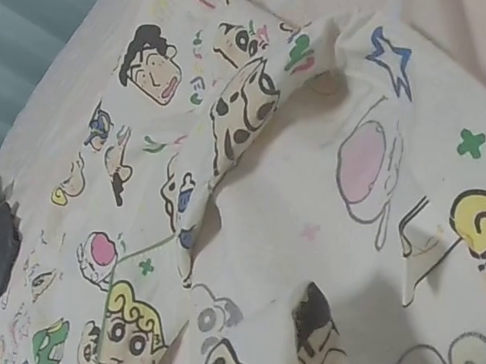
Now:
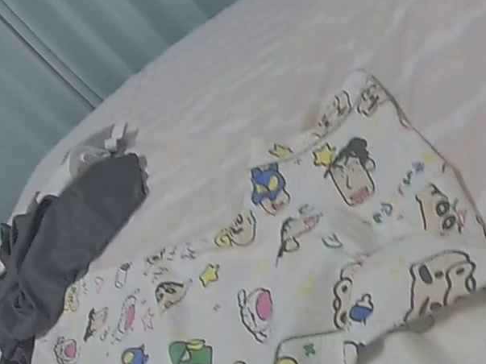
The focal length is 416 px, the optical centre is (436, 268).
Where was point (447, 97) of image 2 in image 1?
out of view
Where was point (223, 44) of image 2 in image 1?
[76, 56]
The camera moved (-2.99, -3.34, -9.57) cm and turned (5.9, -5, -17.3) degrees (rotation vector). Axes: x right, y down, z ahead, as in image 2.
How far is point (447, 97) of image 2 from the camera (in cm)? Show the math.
Match in image 1: out of view, so can't triangulate
Depth ≈ 30.2 cm
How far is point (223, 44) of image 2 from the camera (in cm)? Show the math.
Match in image 1: (76, 56)
Lens distortion: too large to triangulate
Depth ≈ 79.0 cm
